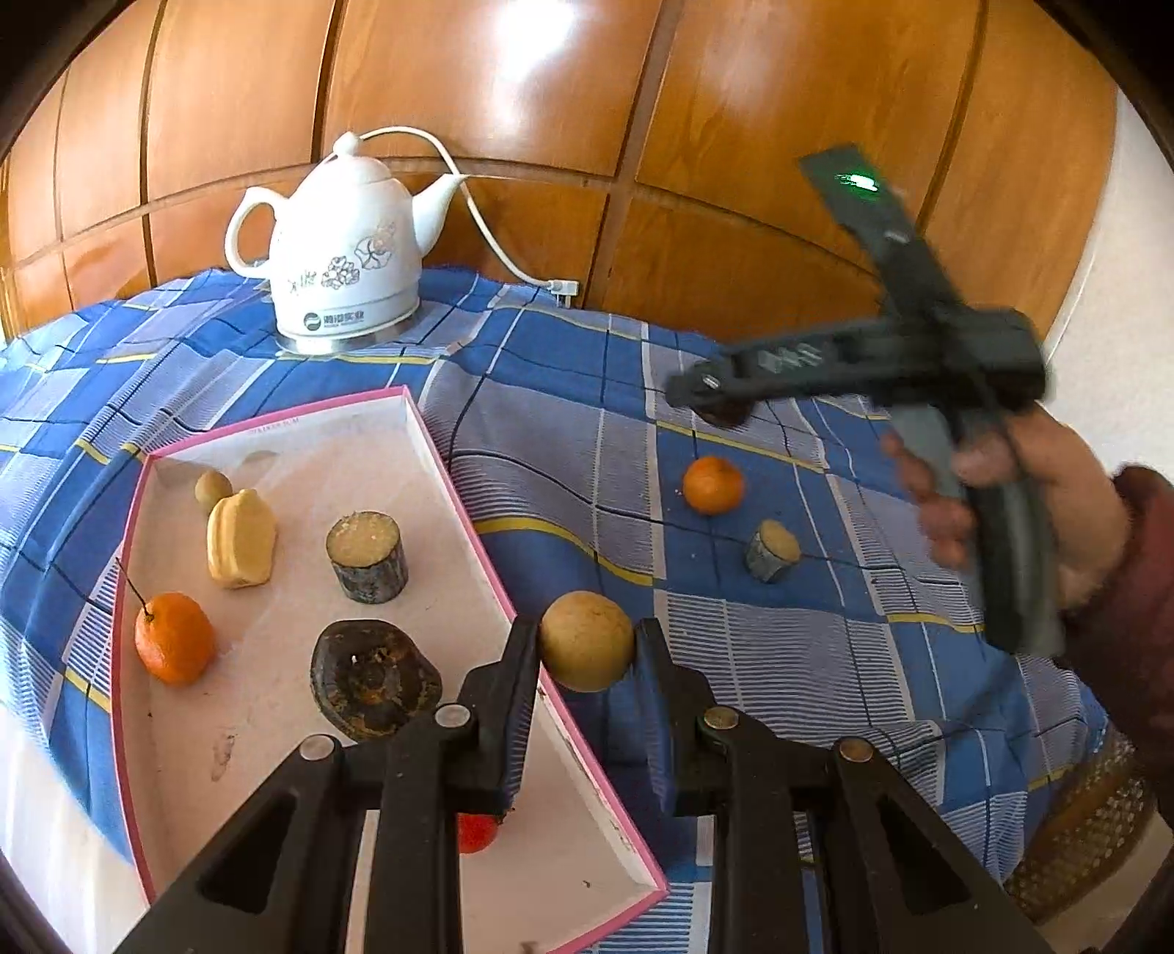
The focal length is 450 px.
Judged by actual dimensions rather than image size, the smaller of the orange at column 711, row 485 and the round tan fruit at column 585, row 634 is the round tan fruit.
the depth move for the white kettle to reach the pink-edged tray at column 569, row 869, relative to the camera, is closer
toward the orange at column 711, row 485, the camera-relative depth direction for the pink-edged tray at column 569, row 869: farther
To reach the orange at column 711, row 485, the white kettle would have to move horizontally in the image, toward the right.
Given the location of the round tan fruit at column 585, row 634, the move that brings the orange at column 711, row 485 there in camera terms is 0.079 m to the left, 0.046 m down and 0.163 m back.
To place the pink-edged tray at column 569, row 869 at the white kettle, the robot would have to move it horizontally to the left in the image.
